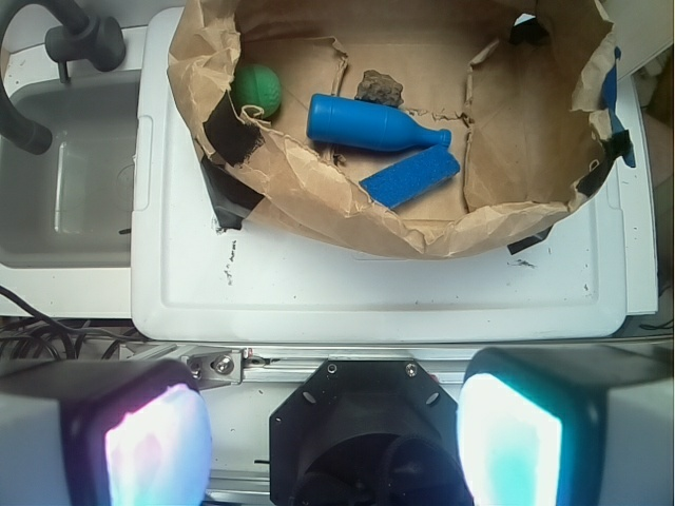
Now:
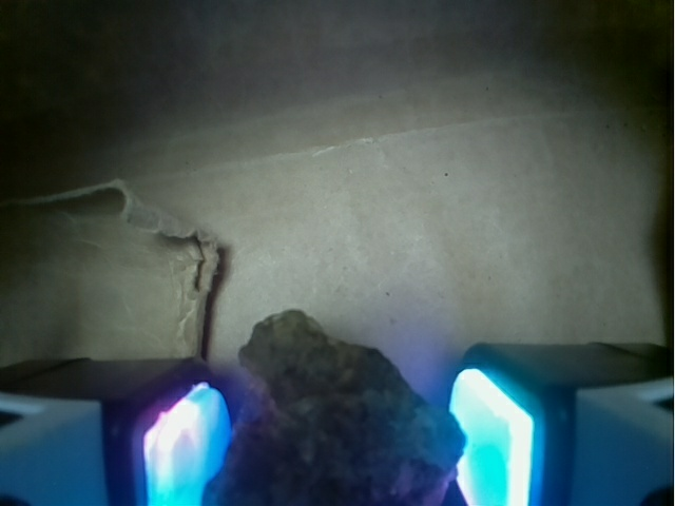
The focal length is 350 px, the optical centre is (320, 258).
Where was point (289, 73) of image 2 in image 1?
[373, 22]
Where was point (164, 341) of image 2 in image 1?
[331, 81]
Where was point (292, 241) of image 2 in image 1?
[366, 65]
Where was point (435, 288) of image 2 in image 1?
[400, 82]
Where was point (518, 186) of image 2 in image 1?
[428, 62]
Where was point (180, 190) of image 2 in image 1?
[339, 48]
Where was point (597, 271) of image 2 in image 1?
[445, 86]
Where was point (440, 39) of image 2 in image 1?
[414, 19]
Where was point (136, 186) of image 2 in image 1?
[327, 44]
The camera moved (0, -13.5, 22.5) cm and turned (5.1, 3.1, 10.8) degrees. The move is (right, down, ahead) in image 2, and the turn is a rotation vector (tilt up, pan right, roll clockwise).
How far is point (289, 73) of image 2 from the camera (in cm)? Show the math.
In image 1: (373, 22)
Lens distortion: too large to triangulate
Depth by eye ≈ 7.5 cm
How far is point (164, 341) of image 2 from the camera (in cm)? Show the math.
In image 1: (331, 81)
Lens distortion: small
Corrected for the turn = (331, 81) rotated by (-5.1, -3.1, -10.8) degrees = (283, 121)
Disparity in y = 121 - 341 = -220 px
Pixels from centre = 121 - 258 = -137 px
Depth = (focal length · move down - pixels from centre · move ahead) / disparity = (350 · (-13.5) - (-137) · 22.5) / (-220) = (-4725 - (-3082.5)) / (-220) = -1642.5 / (-220) = 7.5 cm
